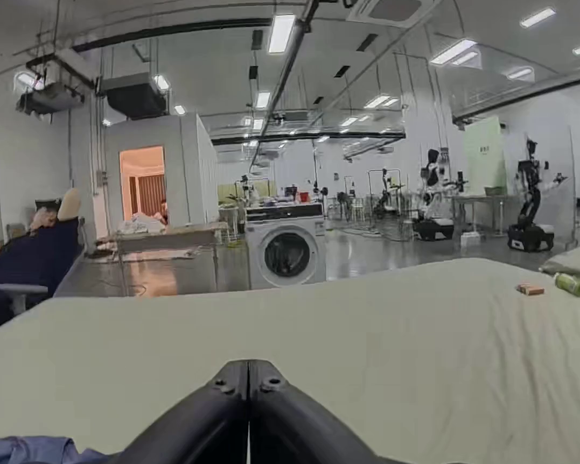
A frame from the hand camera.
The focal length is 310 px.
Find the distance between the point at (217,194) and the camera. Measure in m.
8.15 m
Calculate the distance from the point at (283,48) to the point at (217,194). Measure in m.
4.56 m
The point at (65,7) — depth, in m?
3.93 m
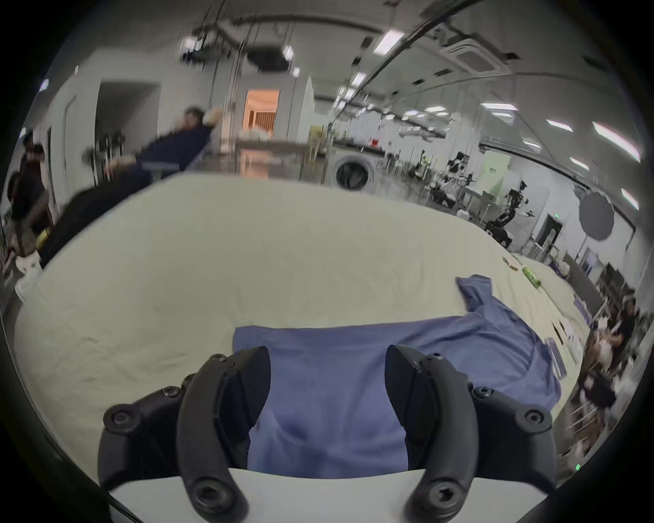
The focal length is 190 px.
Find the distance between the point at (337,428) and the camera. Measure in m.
0.16 m
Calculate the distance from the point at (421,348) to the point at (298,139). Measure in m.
7.05 m
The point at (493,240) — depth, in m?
0.95 m
